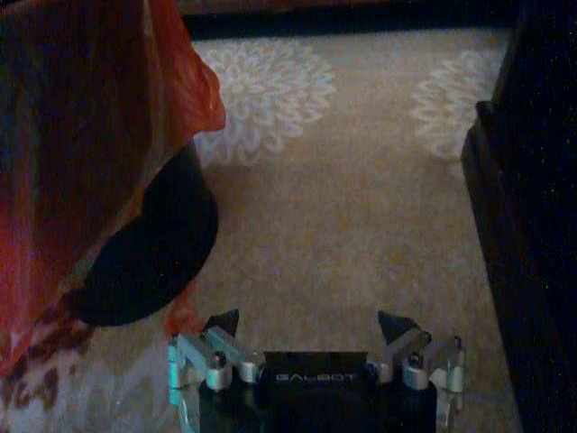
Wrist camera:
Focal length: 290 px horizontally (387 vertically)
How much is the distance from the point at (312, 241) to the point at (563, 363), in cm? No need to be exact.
27 cm
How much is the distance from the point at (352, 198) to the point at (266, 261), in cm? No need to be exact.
15 cm
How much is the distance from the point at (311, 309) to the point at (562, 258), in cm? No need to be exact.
24 cm
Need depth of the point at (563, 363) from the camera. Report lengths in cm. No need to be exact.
23 cm
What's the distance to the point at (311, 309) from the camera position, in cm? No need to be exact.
35 cm
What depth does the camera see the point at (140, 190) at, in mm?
319 mm
